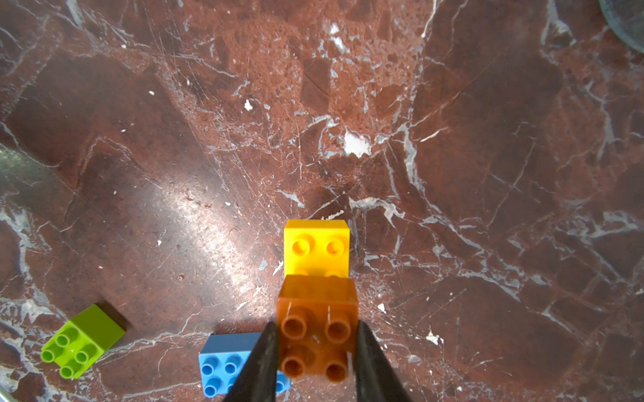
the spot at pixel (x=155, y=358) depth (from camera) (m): 0.182
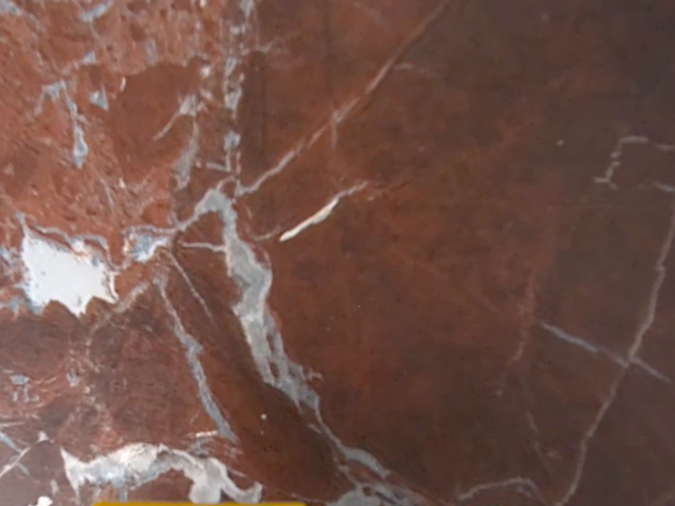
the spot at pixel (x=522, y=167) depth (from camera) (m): 0.152
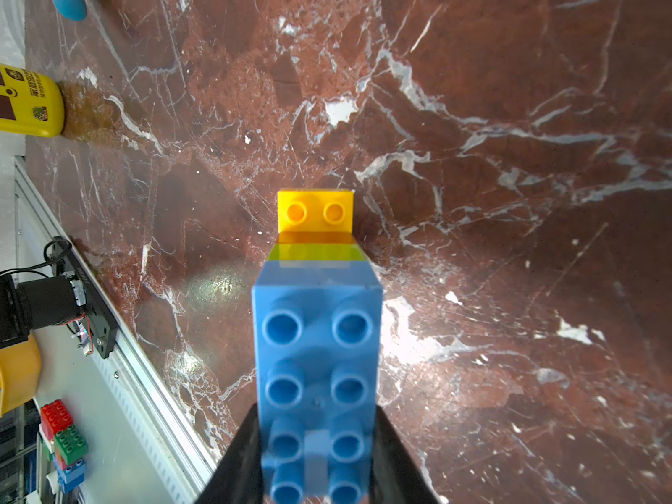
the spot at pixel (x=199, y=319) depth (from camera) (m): 0.270
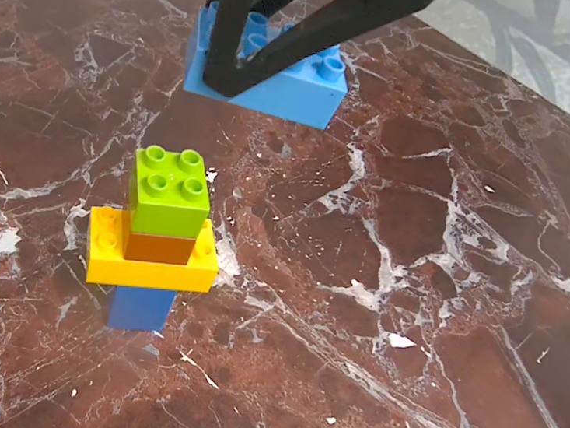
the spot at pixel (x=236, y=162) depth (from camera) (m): 0.410
